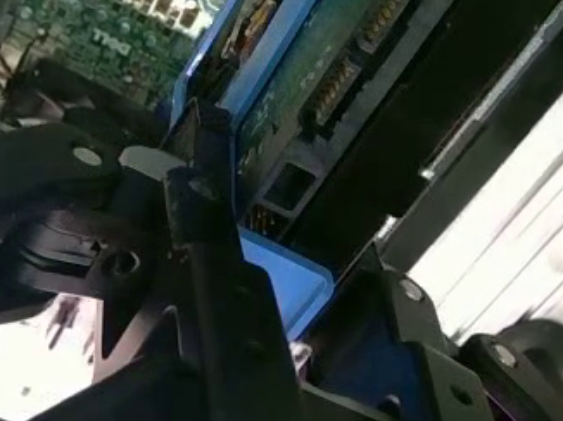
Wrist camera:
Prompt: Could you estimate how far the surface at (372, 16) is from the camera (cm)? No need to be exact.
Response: 12 cm.

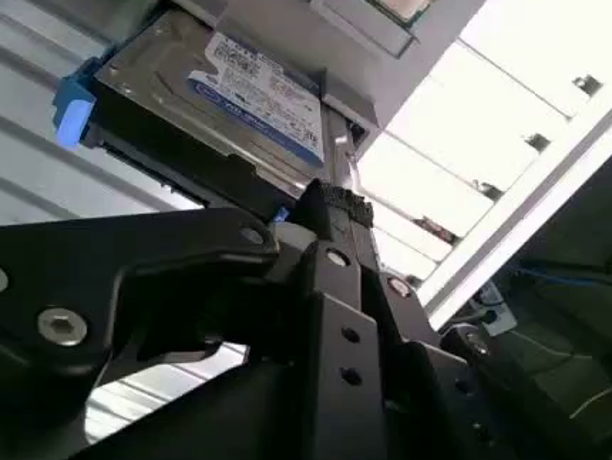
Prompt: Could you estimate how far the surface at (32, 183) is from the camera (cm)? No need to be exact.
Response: 36 cm.

